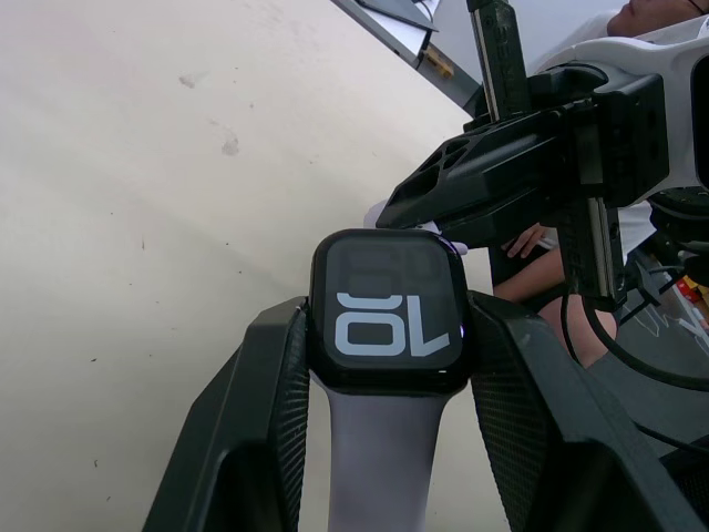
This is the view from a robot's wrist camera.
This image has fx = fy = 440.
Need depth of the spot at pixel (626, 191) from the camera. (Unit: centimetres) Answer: 14.1cm.
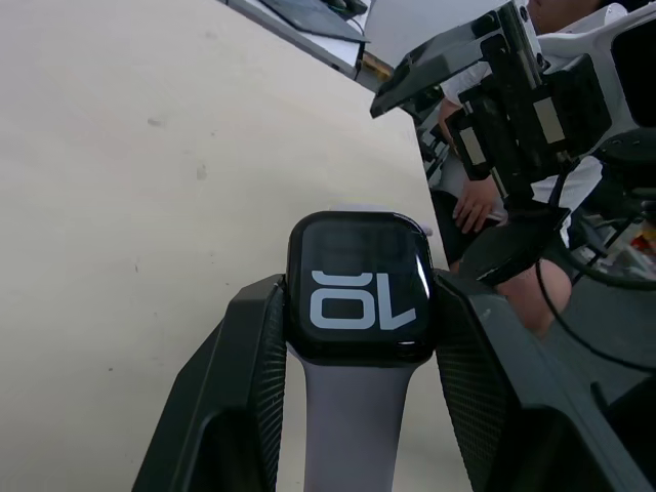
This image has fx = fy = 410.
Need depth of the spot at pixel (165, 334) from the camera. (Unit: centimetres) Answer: 17.2cm.
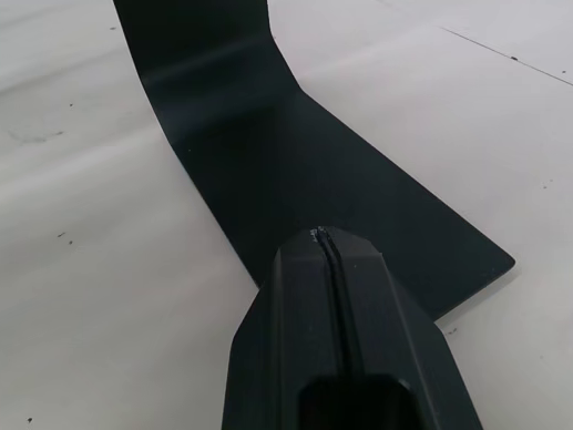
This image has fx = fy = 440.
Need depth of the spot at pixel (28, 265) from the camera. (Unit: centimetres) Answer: 12.0cm.
